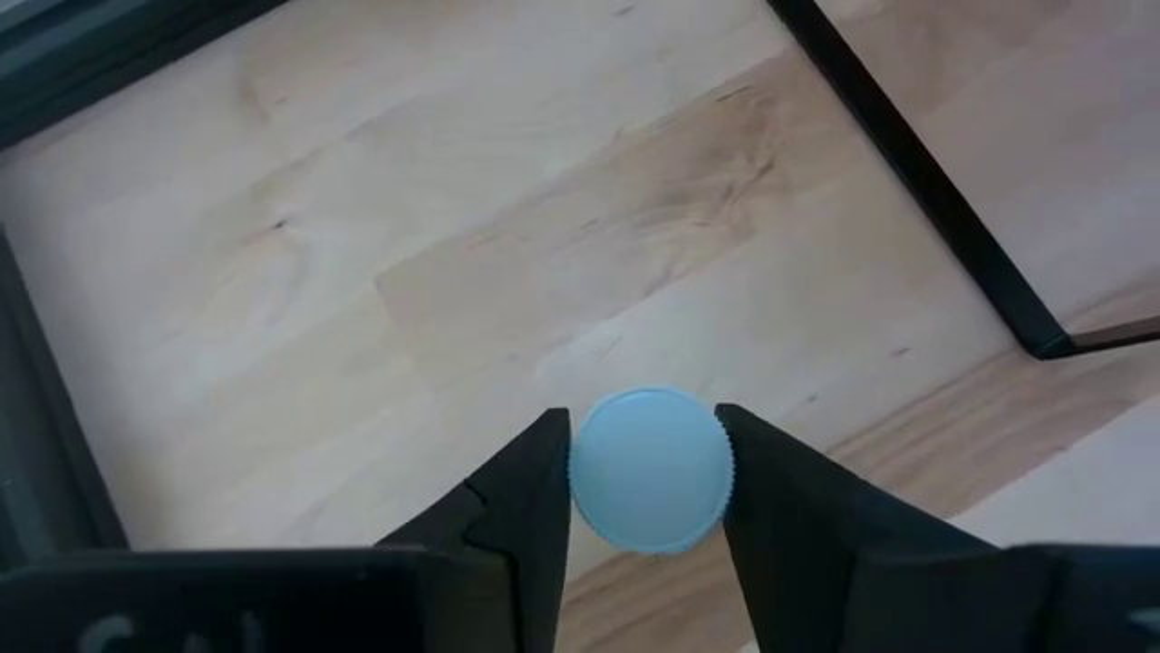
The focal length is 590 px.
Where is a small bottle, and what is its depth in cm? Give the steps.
Pixel: (651, 470)
Edge pixels: (652, 387), (652, 552)
Apparent size = 552 - 387 = 165 px
Physical size ≈ 2.5 cm
Depth = focal length × physical size / apparent size = 590 × 2.5 / 165 = 8.9 cm
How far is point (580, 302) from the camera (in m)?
0.162
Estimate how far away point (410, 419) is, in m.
0.158
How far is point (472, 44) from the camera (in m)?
0.178
